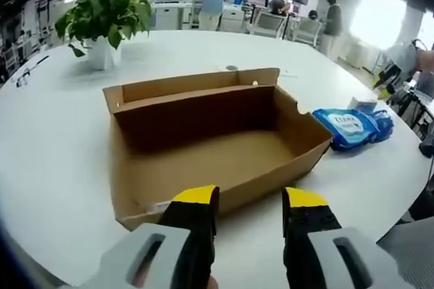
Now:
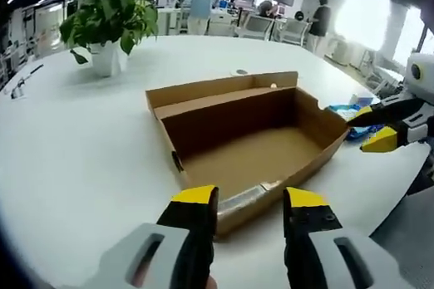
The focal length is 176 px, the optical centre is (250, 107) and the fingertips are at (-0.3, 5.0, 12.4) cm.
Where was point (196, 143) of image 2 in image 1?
[168, 139]
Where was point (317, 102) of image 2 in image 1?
[296, 104]
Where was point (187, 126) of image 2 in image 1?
[156, 121]
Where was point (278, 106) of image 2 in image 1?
[253, 106]
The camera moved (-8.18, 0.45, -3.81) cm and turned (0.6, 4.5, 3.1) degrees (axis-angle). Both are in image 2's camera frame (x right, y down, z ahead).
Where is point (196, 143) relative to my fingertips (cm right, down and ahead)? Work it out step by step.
Same point in image 1: (168, 139)
Lens distortion: too large to triangulate
Estimated depth ≈ 28.1 cm
Right of the camera ≈ -9.1 cm
Down from the camera ≈ 6.1 cm
From the fingertips = (right, down, depth) - fingertips = (-9.1, 6.1, 28.1) - (-0.3, 5.0, 12.4) = (-8.8, 1.1, 15.7) cm
Between the fingers? no
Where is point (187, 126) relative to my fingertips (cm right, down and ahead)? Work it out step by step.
Same point in image 1: (156, 121)
Lens distortion: too large to triangulate
Estimated depth ≈ 25.2 cm
Right of the camera ≈ -9.6 cm
Down from the camera ≈ 2.9 cm
From the fingertips = (right, down, depth) - fingertips = (-9.6, 2.9, 25.2) - (-0.3, 5.0, 12.4) = (-9.3, -2.1, 12.8) cm
Between the fingers? no
